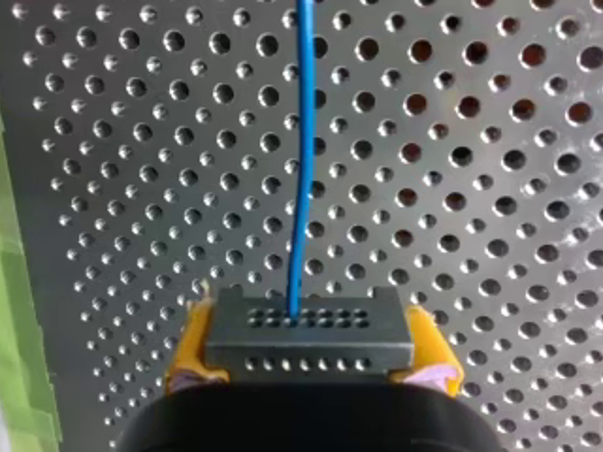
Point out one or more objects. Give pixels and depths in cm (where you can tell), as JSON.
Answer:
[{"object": "grey connector", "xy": [308, 332], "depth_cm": 10.7}, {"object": "blue cable", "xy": [302, 142]}]

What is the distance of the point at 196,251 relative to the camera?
0.941 ft

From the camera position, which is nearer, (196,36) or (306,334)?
(306,334)

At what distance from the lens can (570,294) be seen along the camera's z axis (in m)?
0.249

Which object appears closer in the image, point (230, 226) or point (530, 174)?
point (530, 174)

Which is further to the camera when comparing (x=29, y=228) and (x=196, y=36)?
(x=29, y=228)

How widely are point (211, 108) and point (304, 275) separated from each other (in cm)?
9.0

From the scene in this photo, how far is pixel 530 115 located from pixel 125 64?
16.8cm

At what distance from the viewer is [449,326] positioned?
270 millimetres

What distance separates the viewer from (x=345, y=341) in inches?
4.09

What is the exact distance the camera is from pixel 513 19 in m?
0.209

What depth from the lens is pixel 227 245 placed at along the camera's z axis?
0.277m

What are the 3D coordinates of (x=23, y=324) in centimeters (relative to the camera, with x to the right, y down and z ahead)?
(-16.4, 5.8, 33.4)

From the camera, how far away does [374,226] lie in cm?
25.5

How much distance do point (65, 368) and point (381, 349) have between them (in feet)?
0.967

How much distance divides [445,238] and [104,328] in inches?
7.75

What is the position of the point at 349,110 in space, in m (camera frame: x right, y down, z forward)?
(0.020, -0.048, 0.234)

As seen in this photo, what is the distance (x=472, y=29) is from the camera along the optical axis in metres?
0.211
